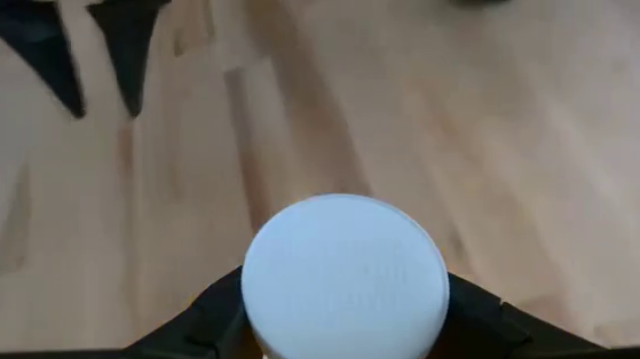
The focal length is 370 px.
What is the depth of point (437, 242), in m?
0.237
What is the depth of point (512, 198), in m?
0.241
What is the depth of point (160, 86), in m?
0.336
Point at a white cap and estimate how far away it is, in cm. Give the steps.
Pixel: (347, 293)
Opposite edges: (242, 290), (448, 290)
Span in pixels = 448 - 242 = 206 px
Real span ≈ 4.4 cm
Depth = focal length × real span / span in pixels = 370 × 4.4 / 206 = 7.9 cm
